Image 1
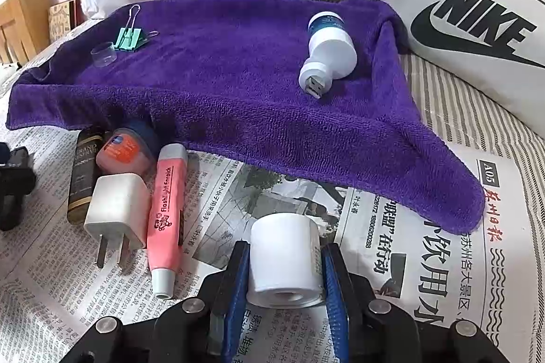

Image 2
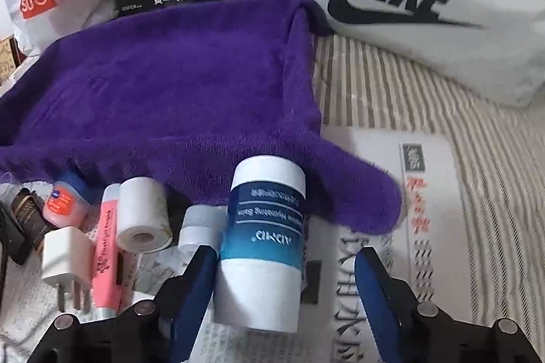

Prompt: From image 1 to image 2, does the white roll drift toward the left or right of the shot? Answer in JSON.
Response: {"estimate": "left"}

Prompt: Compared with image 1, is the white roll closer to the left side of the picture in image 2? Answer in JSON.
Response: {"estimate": "yes"}

